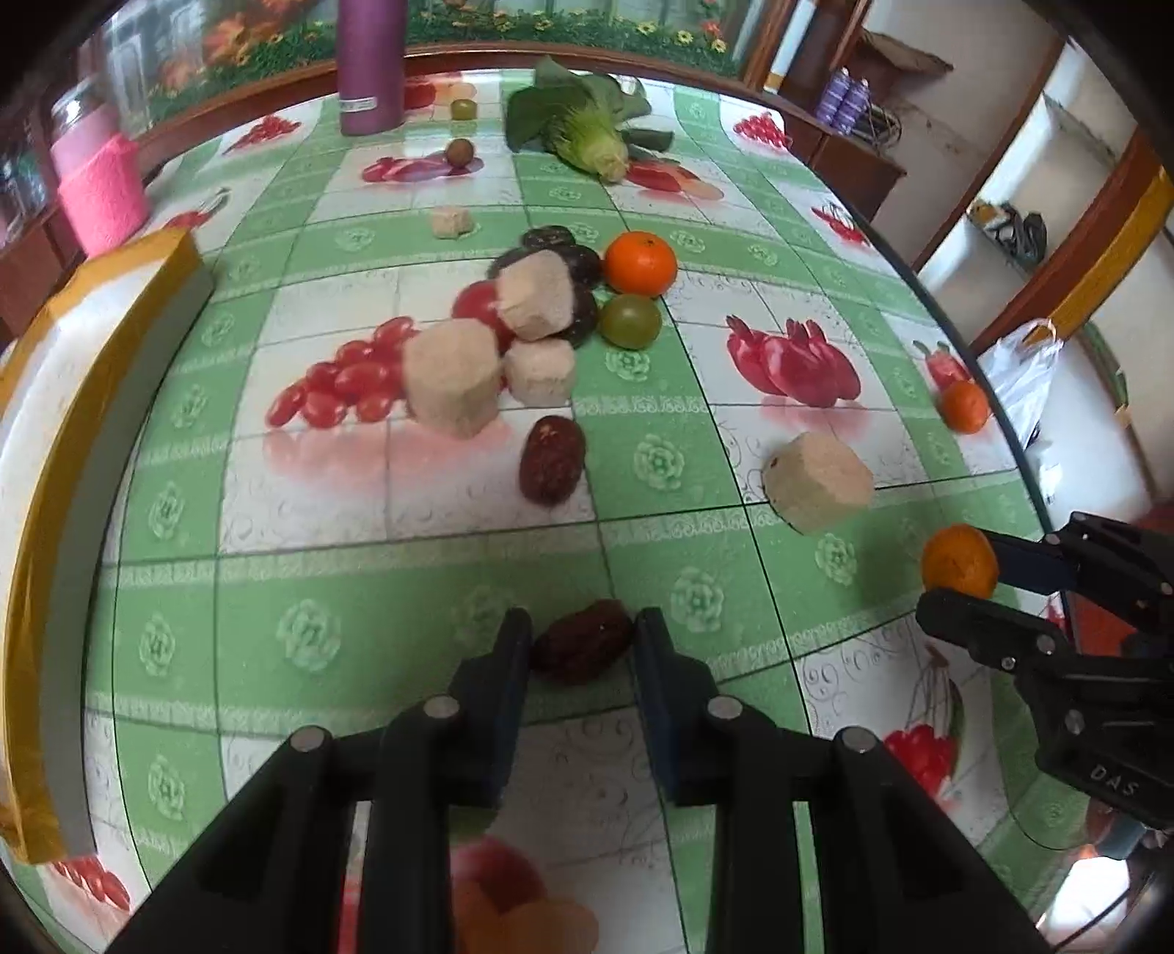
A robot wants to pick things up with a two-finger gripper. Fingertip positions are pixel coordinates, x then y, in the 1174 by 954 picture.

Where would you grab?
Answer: [[411, 233], [493, 227]]

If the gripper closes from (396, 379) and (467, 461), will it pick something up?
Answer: Yes

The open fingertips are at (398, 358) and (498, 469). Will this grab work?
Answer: Yes

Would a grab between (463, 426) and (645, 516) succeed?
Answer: No

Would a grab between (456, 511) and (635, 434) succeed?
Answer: Yes

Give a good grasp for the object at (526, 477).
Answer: [[506, 536], [588, 413]]

